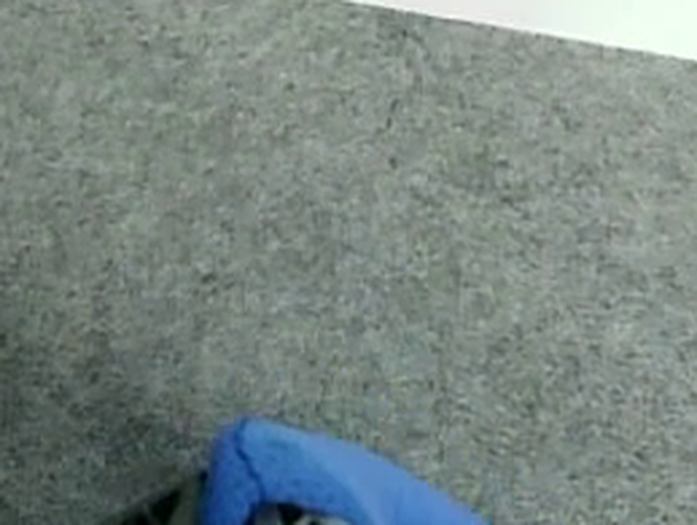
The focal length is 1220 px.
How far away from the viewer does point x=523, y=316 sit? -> Looking through the camera, point x=523, y=316 is about 0.384 m away.
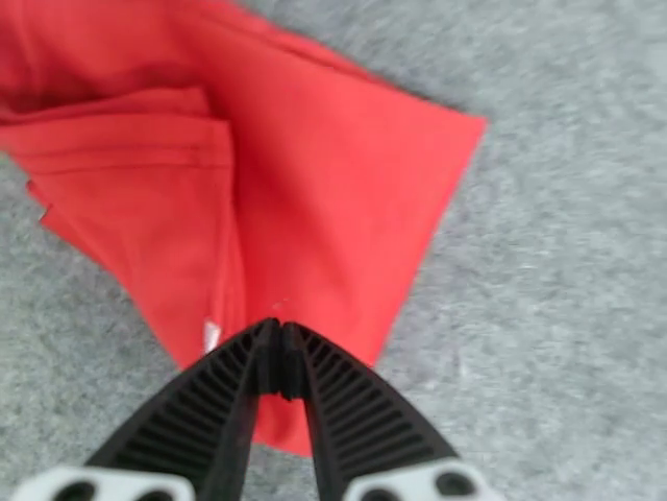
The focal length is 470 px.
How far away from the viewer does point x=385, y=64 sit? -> Looking through the camera, point x=385, y=64 is about 0.217 m away.
